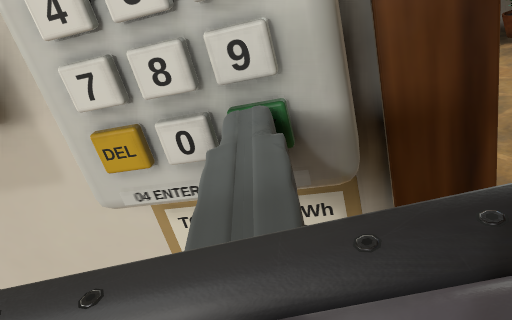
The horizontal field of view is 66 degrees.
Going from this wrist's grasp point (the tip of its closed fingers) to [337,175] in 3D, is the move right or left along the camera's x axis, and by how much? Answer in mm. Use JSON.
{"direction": "right", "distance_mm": 42}

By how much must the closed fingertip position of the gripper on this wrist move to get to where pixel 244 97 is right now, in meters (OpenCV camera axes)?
(-0.004, -0.016, 0.001)

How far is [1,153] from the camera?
0.299m

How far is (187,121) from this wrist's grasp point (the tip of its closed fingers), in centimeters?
3.2

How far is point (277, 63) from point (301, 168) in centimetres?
5.4

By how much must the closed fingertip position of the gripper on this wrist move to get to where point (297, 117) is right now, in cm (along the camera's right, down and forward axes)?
(2.1, -0.7, 0.1)

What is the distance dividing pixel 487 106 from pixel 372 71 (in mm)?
60

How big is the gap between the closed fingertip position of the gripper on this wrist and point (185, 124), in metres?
0.033

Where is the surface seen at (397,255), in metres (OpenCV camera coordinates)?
(0.023, 0.015, 0.064)

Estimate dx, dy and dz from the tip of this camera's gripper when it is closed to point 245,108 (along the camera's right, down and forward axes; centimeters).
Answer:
(-0.3, -1.1, -0.4)

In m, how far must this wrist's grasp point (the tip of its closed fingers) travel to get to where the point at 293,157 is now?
0.026

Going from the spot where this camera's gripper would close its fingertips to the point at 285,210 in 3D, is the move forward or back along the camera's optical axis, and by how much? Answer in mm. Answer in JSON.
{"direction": "back", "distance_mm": 85}

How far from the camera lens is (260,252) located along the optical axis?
0.237ft

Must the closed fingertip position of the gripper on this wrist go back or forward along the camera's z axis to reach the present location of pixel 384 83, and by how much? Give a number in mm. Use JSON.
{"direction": "forward", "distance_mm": 19}

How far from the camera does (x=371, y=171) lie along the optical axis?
24.8 centimetres

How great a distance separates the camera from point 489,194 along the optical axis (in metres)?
0.071

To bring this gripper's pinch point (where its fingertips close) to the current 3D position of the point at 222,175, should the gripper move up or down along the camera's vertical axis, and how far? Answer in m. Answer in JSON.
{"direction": "down", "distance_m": 0.018}

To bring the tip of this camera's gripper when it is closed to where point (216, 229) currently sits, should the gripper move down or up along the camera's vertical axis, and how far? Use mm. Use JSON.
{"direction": "down", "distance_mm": 30}

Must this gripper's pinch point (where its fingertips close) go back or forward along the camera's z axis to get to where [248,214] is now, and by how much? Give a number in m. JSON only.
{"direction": "back", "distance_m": 0.081}
